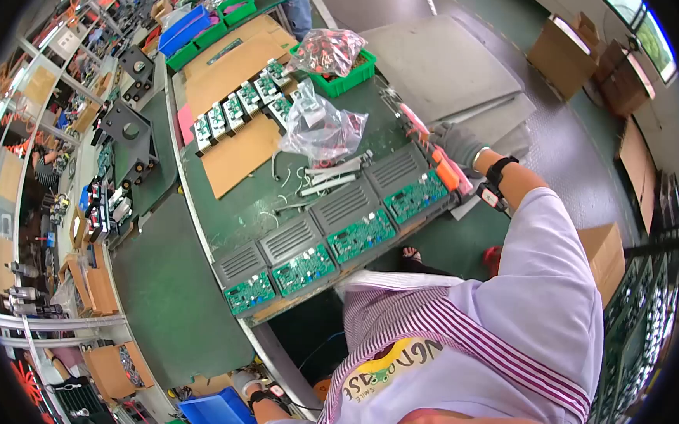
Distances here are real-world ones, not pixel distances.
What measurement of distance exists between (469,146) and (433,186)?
0.425 feet

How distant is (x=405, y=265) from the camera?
1224 millimetres

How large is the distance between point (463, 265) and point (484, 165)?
1.047m

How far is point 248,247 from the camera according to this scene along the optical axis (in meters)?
0.563

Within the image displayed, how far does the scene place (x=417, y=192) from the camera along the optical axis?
51.7 centimetres

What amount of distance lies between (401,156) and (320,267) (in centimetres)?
32.6

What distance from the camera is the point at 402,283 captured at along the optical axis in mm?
495

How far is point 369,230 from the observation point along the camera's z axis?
515 millimetres

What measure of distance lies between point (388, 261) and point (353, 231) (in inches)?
31.19

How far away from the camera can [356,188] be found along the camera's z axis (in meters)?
0.563

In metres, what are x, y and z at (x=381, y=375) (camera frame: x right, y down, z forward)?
(0.051, 0.199, 0.236)

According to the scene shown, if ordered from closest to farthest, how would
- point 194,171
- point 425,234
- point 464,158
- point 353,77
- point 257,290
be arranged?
point 464,158 < point 257,290 < point 353,77 < point 194,171 < point 425,234

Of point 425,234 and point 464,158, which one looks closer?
point 464,158

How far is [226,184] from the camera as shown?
0.631 m

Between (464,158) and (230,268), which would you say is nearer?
(464,158)

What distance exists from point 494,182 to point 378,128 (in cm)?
35.0

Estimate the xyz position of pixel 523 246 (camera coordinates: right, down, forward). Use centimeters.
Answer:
(21.7, 4.3, 21.8)

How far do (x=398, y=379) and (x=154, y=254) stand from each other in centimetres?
80.5

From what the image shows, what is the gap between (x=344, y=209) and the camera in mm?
553

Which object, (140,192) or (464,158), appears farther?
(140,192)

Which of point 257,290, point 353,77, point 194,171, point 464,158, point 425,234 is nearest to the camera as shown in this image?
point 464,158

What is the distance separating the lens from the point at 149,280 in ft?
1.949

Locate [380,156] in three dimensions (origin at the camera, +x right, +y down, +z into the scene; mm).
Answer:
(105, -141, 593)
